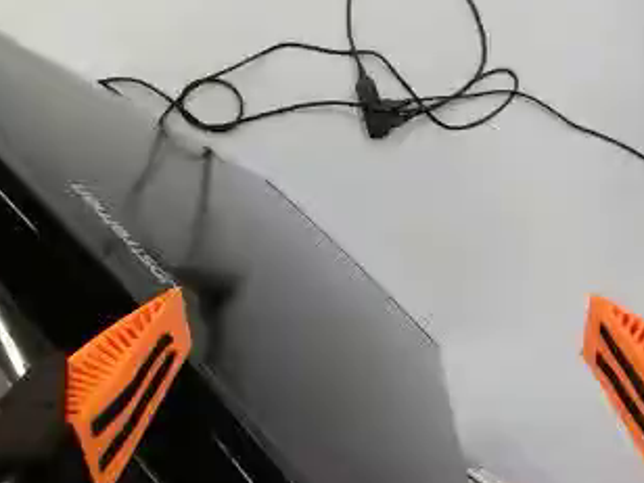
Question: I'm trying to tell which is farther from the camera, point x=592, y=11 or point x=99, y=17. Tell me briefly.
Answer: I'd go with point x=99, y=17.

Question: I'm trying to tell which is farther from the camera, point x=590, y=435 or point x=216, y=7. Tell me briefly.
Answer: I'd go with point x=216, y=7.

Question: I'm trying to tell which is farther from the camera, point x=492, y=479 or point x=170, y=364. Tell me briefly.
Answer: I'd go with point x=492, y=479.

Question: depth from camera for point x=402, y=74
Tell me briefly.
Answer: Depth: 97.7 cm.

